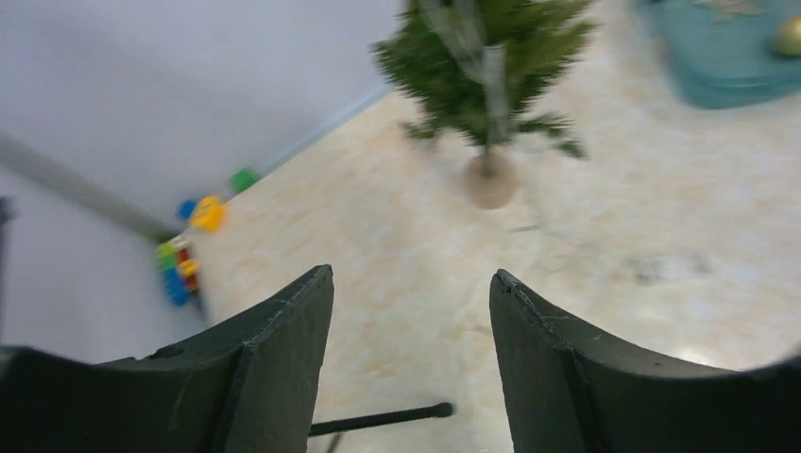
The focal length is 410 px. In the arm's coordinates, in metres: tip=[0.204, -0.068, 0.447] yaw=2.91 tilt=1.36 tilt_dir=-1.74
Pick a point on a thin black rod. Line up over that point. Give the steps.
Thin black rod: at (437, 411)
Where the gripper would land: (503, 394)
Error right in the picture ≈ -0.083 m
Error up in the picture ≈ -0.020 m
Picture right, in the arm's axes = (cos(yaw), sin(yaw)) = (cos(2.91), sin(2.91)) = (-0.973, 0.230)
Picture up, in the arm's axes = (-sin(yaw), cos(yaw)) = (-0.230, -0.973)
Move = error right * picture right + error up * picture up = -0.083 * (-0.973, 0.230) + (-0.020) * (-0.230, -0.973) = (0.085, 0.000) m
Goal = tip + move = (0.204, -0.068) + (0.085, 0.000) = (0.289, -0.068) m
Length of the move = sqrt(0.085^2 + 0.000^2) = 0.085 m
Lined up before moving (within 0.02 m)? 0.085 >= 0.02, so no
